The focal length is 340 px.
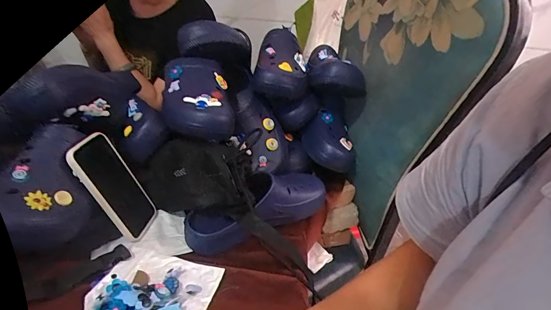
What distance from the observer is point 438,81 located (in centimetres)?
54.1

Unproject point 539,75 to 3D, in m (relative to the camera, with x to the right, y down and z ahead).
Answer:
(0.162, -0.049, 0.206)

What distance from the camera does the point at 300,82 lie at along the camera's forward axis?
2.161 ft

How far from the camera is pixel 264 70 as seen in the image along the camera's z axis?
643 mm

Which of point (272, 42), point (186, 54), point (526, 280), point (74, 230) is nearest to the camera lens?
point (526, 280)

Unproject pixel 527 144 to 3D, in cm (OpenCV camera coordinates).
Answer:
(14.6, -0.6, 19.5)

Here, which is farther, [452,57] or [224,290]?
[452,57]

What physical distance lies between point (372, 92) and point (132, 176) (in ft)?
1.570

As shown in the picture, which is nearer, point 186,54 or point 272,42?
point 186,54

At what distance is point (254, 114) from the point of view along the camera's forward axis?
65.8cm

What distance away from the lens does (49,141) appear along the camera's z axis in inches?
18.05

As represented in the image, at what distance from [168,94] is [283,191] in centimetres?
25.8

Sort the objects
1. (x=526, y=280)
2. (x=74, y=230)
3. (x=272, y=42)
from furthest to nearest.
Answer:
(x=272, y=42) > (x=74, y=230) > (x=526, y=280)

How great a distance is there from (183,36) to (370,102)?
38.4cm

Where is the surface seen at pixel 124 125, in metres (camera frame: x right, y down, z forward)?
(-0.257, -0.050, 0.572)

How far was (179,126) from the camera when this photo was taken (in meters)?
0.543

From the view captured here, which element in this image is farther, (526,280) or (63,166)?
(63,166)

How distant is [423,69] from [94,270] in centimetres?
58.9

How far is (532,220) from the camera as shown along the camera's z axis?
17.2cm

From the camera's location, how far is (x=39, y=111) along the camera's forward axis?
478 mm

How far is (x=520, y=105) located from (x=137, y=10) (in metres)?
0.938

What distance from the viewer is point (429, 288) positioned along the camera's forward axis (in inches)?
9.54

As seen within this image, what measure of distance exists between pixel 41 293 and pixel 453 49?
0.663 m
